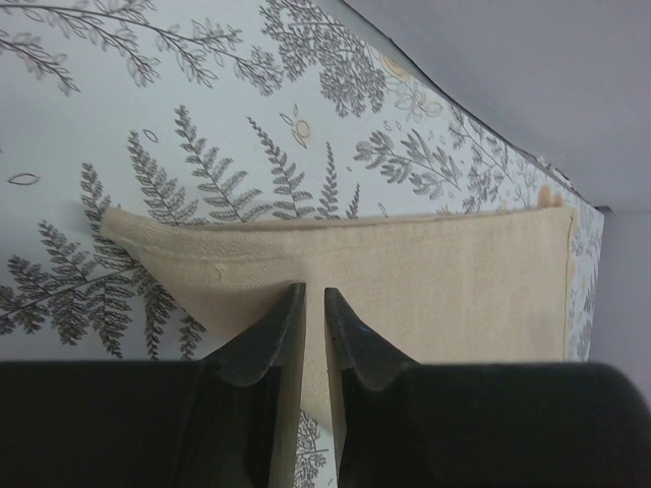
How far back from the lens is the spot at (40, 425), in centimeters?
It's about 3.0 cm away.
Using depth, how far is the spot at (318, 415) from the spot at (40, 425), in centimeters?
It's about 17.7 cm.
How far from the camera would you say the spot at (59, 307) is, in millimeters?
Depth: 117 mm.
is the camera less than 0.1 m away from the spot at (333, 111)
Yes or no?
No
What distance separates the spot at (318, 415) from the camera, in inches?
I'd say 7.6 in.
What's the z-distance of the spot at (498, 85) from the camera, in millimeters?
271 mm.
